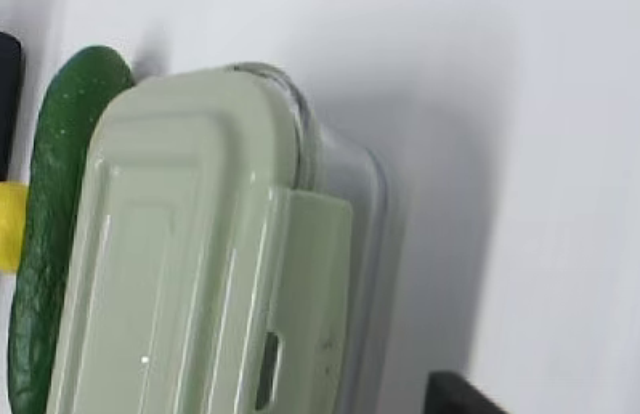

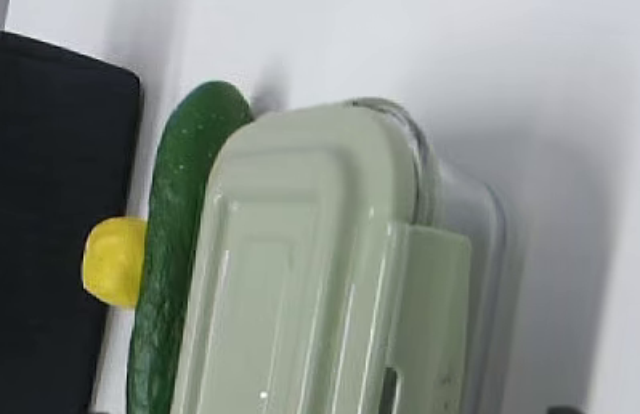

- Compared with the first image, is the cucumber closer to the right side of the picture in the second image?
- Yes.
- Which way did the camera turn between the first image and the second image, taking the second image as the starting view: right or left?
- Right.
